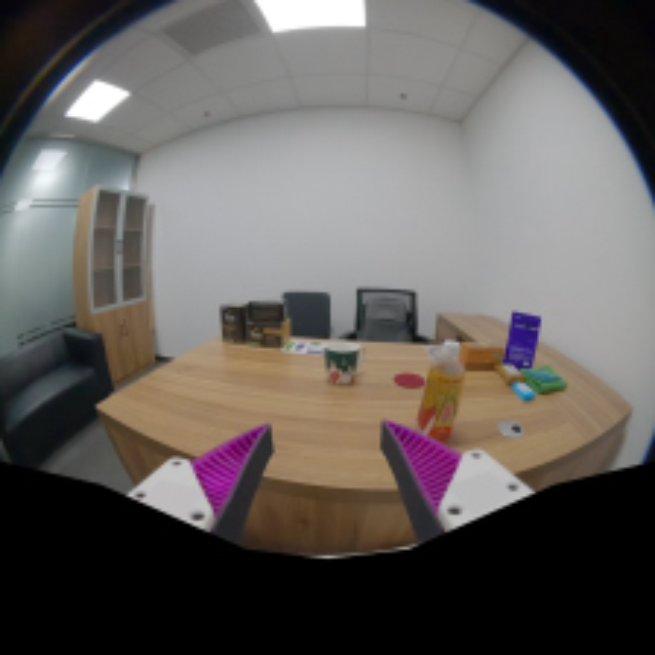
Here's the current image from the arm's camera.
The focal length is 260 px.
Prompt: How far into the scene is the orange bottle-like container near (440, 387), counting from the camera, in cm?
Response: Approx. 40.2 cm

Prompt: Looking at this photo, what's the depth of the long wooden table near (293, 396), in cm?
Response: Approx. 59.0 cm

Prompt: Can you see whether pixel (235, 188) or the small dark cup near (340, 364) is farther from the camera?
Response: Pixel (235, 188)

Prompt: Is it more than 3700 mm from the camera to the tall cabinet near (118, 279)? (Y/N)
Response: N

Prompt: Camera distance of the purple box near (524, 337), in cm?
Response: Approx. 67.8 cm

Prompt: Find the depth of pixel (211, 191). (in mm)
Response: Approx. 1974 mm

